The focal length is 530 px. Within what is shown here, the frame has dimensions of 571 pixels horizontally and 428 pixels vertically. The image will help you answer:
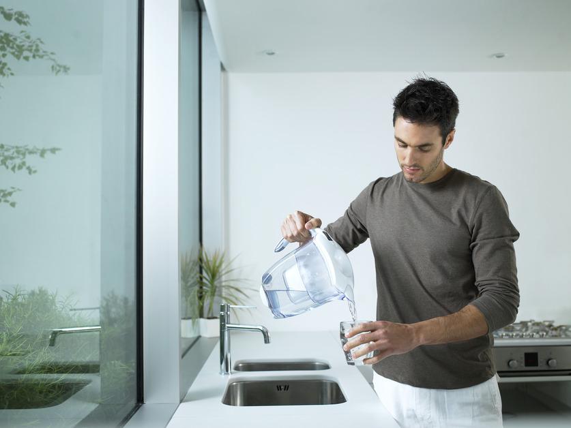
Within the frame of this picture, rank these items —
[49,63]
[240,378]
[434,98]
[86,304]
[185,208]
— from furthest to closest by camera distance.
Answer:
[185,208] → [240,378] → [434,98] → [86,304] → [49,63]

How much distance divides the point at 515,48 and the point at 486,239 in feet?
5.93

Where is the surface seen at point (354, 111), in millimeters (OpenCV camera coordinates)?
(418, -622, 3219)

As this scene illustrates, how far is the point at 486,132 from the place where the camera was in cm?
322

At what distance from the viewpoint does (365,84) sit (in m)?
3.22

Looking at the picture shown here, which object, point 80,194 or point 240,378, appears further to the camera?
point 240,378

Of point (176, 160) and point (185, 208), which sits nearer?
point (176, 160)

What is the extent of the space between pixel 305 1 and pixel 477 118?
1533mm

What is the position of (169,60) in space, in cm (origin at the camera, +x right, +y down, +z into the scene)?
(-35, -47, 161)

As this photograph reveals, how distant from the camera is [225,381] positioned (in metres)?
1.89

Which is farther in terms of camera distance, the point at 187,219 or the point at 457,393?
the point at 187,219

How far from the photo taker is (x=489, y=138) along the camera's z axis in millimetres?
3217

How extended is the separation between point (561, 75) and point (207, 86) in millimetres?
2149

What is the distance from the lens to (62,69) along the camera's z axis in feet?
3.24

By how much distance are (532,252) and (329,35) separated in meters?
1.80

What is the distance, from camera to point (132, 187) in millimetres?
1537

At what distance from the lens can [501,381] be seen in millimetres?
2500

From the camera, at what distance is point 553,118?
324cm

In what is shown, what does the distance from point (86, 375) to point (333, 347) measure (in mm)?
1605

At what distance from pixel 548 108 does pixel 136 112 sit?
8.71 feet

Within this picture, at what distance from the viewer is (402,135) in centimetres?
145

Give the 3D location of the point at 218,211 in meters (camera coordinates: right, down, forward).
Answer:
(-0.39, -0.01, 3.09)

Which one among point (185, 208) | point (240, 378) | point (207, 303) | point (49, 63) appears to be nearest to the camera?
point (49, 63)
